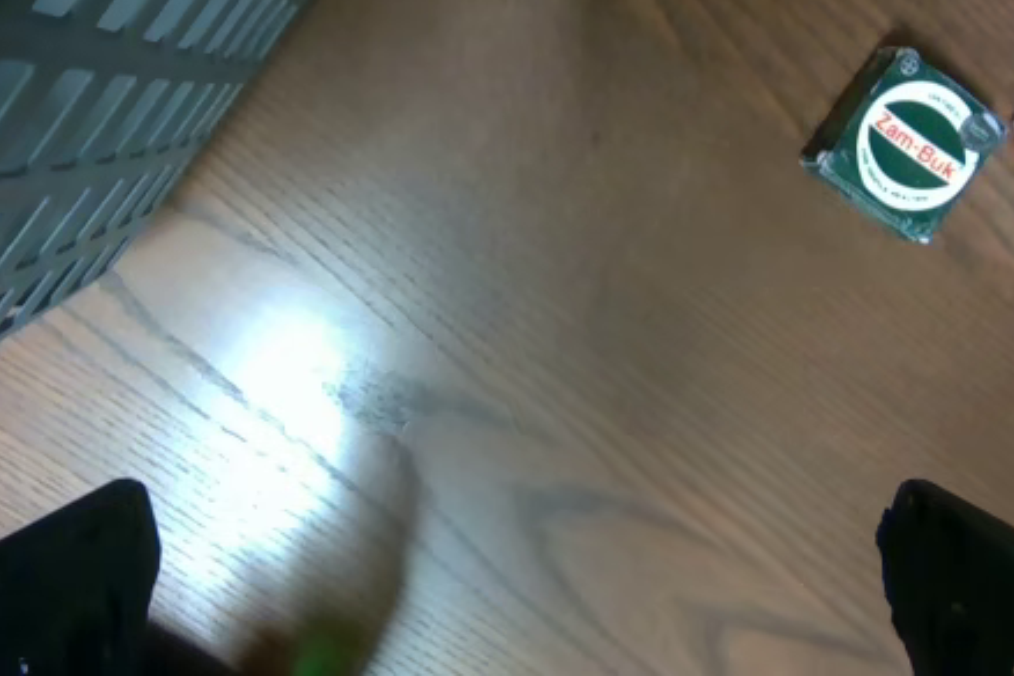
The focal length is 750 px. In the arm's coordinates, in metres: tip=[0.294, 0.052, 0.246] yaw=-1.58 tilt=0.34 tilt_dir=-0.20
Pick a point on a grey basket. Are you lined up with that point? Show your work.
Grey basket: at (10, 72)
Spot straight below the gripper: (472, 265)
Gap right in the image ≈ -0.091 m
Gap up in the image ≈ 0.063 m
Image right, in the arm's axes = (cos(yaw), sin(yaw)) = (cos(-1.58), sin(-1.58)) = (-0.009, -1.000)
Image up, in the arm's axes = (-sin(yaw), cos(yaw)) = (1.000, -0.009)
Move = gap right × image right + gap up × image up = -0.091 × (-0.009, -1.000) + 0.063 × (1.000, -0.009) = (0.064, 0.090) m
Goal = tip + move = (0.294, 0.052) + (0.064, 0.090) = (0.358, 0.142) m
Length of the move = √(0.064² + 0.090²) = 0.110 m
Lined up (within 0.02 m)? 0.110 ≥ 0.02, so no
